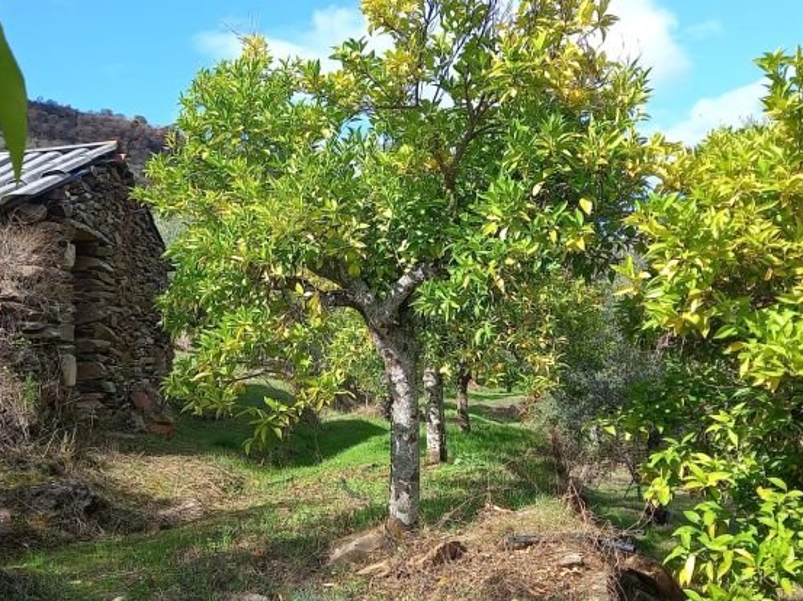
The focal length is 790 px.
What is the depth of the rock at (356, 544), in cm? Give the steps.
Endpoints: (327, 559), (386, 539)
Physical size ≈ 38.4 cm
Size in pixels = √((386 - 327)² + (559 - 539)²) = 62 px
Distance from the camera = focal length × physical size / size in pixels = 790 × 38.4 / 62 = 489.3 cm
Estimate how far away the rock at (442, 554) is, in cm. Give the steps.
Endpoints: (417, 562), (466, 548)
Physical size ≈ 29.0 cm
Size in pixels = √((466 - 417)² + (562 - 548)²) = 51 px
Distance from the camera = focal length × physical size / size in pixels = 790 × 29.0 / 51 = 449.2 cm
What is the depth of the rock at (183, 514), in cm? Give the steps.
Endpoints: (160, 518), (206, 505)
Physical size ≈ 39.8 cm
Size in pixels = √((206 - 160)² + (518 - 505)²) = 48 px
Distance from the camera = focal length × physical size / size in pixels = 790 × 39.8 / 48 = 655.0 cm
